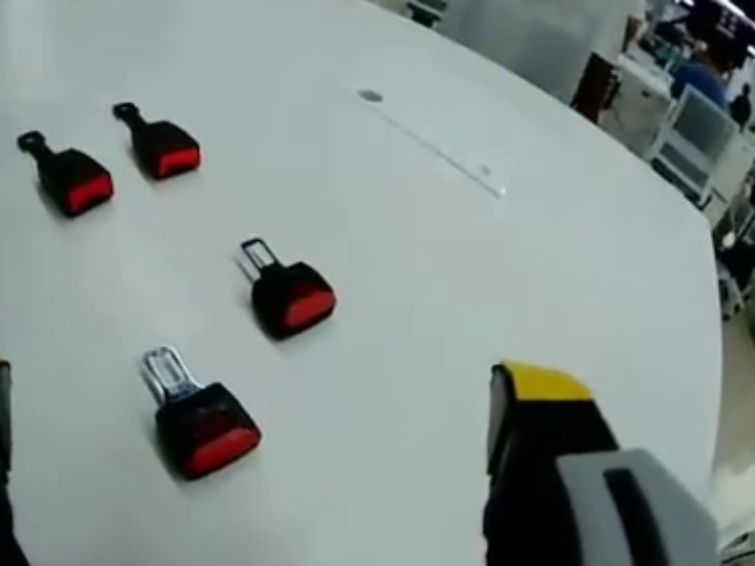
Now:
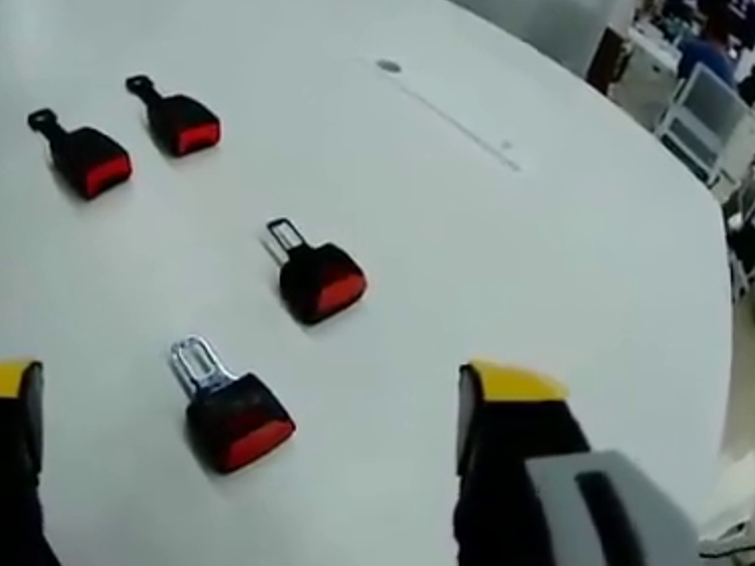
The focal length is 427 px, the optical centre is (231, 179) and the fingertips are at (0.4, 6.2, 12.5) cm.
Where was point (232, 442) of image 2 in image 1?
[198, 448]
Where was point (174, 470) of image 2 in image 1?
[142, 473]
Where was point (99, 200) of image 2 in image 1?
[82, 218]
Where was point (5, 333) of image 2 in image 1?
out of view
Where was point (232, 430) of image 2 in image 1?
[198, 436]
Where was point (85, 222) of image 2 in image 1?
[68, 239]
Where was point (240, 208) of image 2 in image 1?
[216, 229]
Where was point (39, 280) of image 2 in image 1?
[21, 290]
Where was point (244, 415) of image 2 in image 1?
[210, 422]
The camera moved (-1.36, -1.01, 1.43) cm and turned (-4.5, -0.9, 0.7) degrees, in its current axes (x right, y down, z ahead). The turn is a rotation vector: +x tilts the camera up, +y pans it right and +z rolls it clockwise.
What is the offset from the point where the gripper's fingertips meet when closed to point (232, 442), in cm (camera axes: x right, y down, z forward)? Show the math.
Same point in image 1: (198, 448)
Lens distortion: noticeable, but triangulation still works here
Corrected for the turn = (198, 448) rotated by (4.5, 0.9, -0.7) degrees = (209, 403)
Parallax in y = 403 - 442 = -39 px
Pixels from centre = 403 - 179 = 224 px
Depth = (focal length * move down - pixels from centre * move ahead) / parallax = (427 * (-1.01) - 224 * 1.43) / (-39) = (-431.27 - 320.32) / (-39) = -751.59 / (-39) = 19.3 cm
Right of the camera ≈ 0.1 cm
Down from the camera ≈ 13.8 cm
From the fingertips = (right, down, depth) - fingertips = (0.1, 13.8, 19.3) - (0.4, 6.2, 12.5) = (-0.3, 7.6, 6.8) cm
Between the fingers? no
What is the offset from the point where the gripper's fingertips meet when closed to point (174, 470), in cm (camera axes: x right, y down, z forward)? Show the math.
Same point in image 1: (142, 473)
Lens distortion: too large to triangulate
Depth by eye ≈ 19.9 cm
Right of the camera ≈ -3.2 cm
Down from the camera ≈ 16.4 cm
From the fingertips = (right, down, depth) - fingertips = (-3.2, 16.4, 19.9) - (0.4, 6.2, 12.5) = (-3.6, 10.2, 7.4) cm
Between the fingers? no
